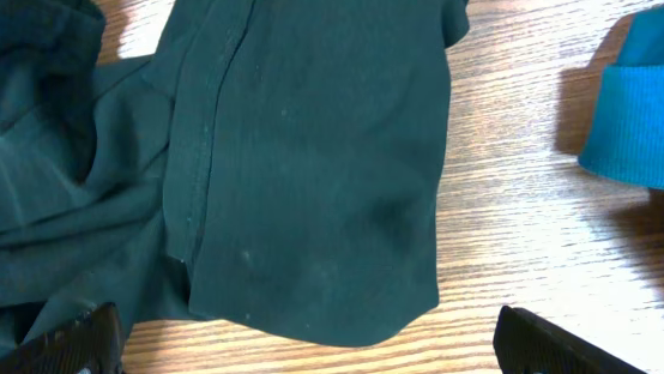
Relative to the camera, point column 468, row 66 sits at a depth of 0.187 m.
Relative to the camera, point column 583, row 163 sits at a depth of 0.183 m.
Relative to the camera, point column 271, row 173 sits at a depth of 0.176 m.
